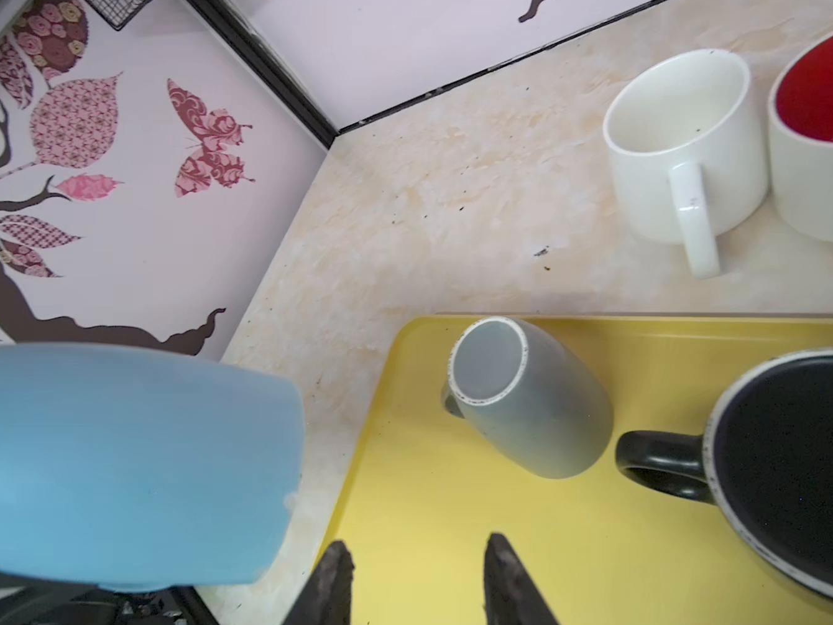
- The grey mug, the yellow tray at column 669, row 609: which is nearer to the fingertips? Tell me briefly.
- Pretty sure it's the grey mug.
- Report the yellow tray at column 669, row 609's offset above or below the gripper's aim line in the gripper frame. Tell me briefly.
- It's 13.9 cm down.
